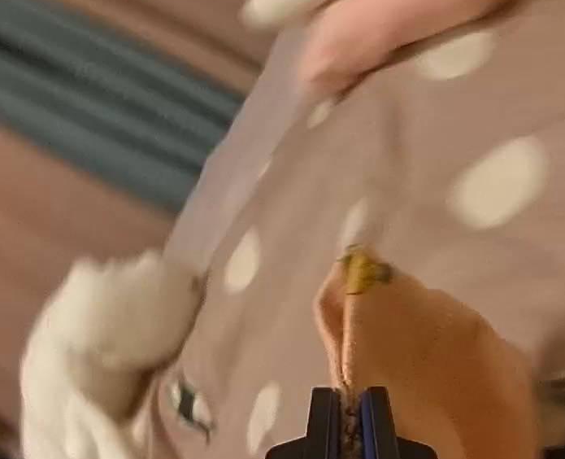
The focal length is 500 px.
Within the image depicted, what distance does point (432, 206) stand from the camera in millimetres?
342

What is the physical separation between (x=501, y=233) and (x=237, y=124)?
2.951 ft

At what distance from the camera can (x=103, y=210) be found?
4.369 feet

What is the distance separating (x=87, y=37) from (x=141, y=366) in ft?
2.834

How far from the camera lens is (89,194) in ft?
4.310

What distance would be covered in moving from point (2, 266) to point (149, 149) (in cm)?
61.2

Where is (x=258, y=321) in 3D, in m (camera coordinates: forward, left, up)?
(0.515, 0.026, -0.095)

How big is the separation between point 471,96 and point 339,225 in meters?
0.166

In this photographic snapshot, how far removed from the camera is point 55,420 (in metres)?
0.664

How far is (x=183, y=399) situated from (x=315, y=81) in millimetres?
404

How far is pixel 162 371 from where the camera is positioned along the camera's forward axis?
0.644 meters

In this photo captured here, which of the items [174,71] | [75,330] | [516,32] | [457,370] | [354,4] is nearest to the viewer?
[457,370]

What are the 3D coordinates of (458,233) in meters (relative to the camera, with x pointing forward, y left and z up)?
(0.301, -0.110, -0.002)

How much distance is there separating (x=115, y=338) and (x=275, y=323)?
217 millimetres

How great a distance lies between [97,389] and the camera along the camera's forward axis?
2.024 feet

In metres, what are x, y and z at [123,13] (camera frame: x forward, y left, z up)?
(1.104, 0.397, 0.527)

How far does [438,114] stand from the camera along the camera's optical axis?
0.384 m

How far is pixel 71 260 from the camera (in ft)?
4.524

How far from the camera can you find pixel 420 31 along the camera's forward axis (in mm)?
400

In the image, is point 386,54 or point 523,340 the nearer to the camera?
point 523,340

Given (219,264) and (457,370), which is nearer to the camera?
(457,370)

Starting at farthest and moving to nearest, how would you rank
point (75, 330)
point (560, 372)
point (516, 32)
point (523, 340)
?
point (75, 330) → point (516, 32) → point (523, 340) → point (560, 372)
